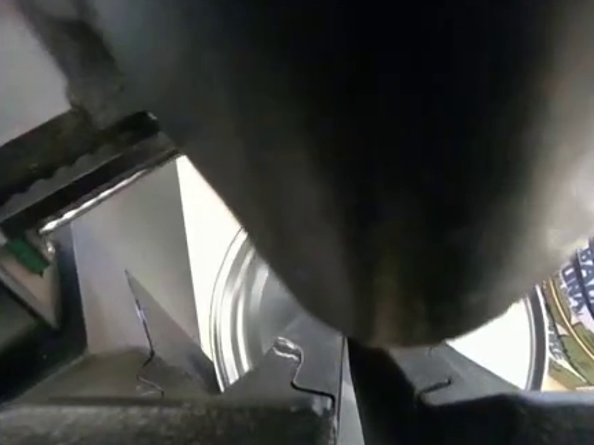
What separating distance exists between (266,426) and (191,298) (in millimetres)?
148

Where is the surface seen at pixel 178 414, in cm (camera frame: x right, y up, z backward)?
(-0.9, -1.5, -3.5)

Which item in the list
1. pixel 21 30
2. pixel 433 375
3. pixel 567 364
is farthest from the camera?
pixel 21 30

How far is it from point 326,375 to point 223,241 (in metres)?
0.13

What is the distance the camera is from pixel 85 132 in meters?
0.08

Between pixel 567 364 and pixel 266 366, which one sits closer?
pixel 266 366

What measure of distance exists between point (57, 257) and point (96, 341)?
0.03 meters

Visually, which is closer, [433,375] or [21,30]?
[433,375]

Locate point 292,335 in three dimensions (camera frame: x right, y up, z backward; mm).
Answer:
(-1, -19, -77)

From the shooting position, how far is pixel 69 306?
83mm

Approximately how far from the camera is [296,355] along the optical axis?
69 mm

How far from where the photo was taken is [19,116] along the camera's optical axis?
0.36 meters

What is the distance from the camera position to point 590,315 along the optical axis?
134mm

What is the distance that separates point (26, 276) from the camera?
0.08m

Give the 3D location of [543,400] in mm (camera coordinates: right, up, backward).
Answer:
(20, -14, -35)

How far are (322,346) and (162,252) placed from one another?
0.417 ft

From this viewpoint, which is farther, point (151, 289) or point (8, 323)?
point (151, 289)

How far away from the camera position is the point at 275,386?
2.37 inches

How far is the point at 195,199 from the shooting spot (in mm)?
193

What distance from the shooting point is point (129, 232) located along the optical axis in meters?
0.19

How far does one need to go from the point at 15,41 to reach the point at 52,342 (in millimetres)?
417

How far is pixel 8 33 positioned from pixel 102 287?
1.341ft

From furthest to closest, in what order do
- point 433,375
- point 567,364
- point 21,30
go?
point 21,30 > point 567,364 > point 433,375
